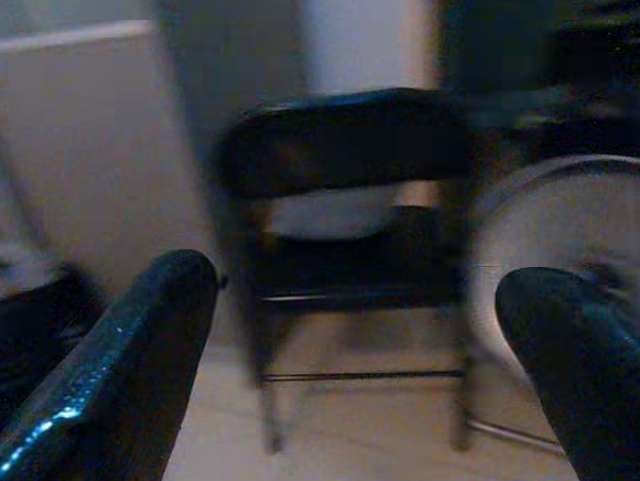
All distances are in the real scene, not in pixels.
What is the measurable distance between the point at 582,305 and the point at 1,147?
1215 millimetres

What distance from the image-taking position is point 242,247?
885mm

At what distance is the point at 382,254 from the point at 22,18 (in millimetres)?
812

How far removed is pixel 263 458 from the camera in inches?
34.20

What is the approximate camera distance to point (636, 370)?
2.48 inches

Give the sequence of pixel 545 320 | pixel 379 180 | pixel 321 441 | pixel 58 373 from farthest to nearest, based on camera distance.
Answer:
1. pixel 321 441
2. pixel 379 180
3. pixel 545 320
4. pixel 58 373

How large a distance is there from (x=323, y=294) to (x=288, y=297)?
0.066m

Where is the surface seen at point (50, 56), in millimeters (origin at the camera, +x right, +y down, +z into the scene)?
(-499, -339, 842)

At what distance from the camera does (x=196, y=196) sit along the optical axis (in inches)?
34.39

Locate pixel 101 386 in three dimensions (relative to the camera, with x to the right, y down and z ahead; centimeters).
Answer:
(-2.8, 1.9, 5.9)

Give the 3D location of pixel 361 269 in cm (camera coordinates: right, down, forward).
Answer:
(8.0, 5.7, 86.4)

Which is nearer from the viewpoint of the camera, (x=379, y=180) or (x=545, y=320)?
(x=545, y=320)

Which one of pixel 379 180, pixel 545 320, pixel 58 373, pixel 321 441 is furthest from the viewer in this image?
pixel 321 441

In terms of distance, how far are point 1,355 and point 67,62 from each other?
0.624 m

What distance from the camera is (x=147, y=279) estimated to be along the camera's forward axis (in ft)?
0.271

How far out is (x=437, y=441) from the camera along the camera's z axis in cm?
84.8

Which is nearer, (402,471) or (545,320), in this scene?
(545,320)

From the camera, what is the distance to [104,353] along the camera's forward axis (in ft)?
0.208

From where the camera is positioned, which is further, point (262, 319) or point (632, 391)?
point (262, 319)

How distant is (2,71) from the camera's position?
89.3cm

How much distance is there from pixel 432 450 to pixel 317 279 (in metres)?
0.387

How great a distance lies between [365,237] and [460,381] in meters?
0.329

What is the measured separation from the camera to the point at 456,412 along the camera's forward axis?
0.849 meters
